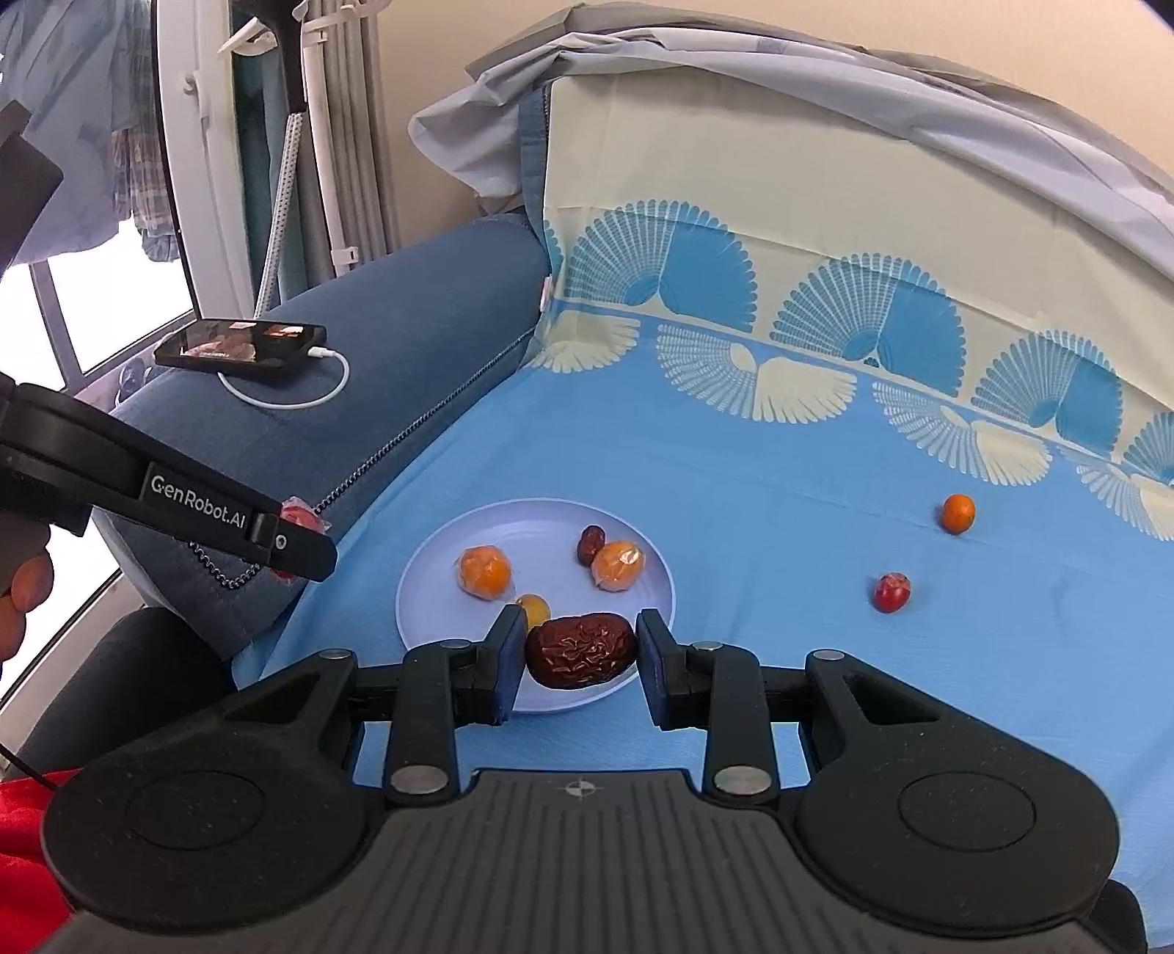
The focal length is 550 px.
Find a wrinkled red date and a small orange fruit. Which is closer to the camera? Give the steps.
Wrinkled red date: at (572, 650), depth ≈ 12.8 cm
Small orange fruit: at (486, 571), depth ≈ 37.7 cm
Comparison: 12.8 < 37.7
Closer: wrinkled red date
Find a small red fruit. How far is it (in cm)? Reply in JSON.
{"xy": [894, 588], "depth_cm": 37.3}
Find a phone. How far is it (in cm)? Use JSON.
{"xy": [242, 349], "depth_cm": 37.0}
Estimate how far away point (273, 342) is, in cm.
38.1
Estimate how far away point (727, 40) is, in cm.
50.2
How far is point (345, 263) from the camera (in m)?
0.811
